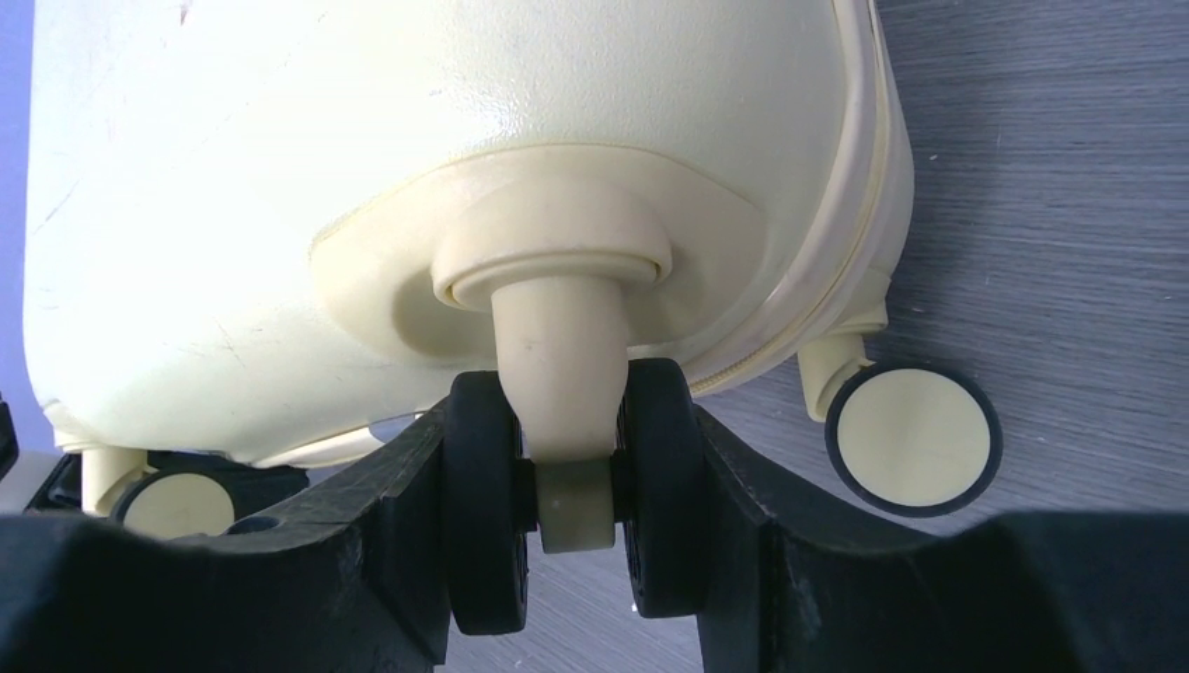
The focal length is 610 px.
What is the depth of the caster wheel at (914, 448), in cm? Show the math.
Real size ≈ 5.1 cm
Edge pixels: (914, 365), (914, 516)
Size in the image = 516 - 365 = 151 px
Depth = focal length × real size / size in the image = 610 × 5.1 / 151 = 20.6 cm
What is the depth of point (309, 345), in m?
0.161
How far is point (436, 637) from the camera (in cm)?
11.1
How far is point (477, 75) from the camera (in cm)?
10.2
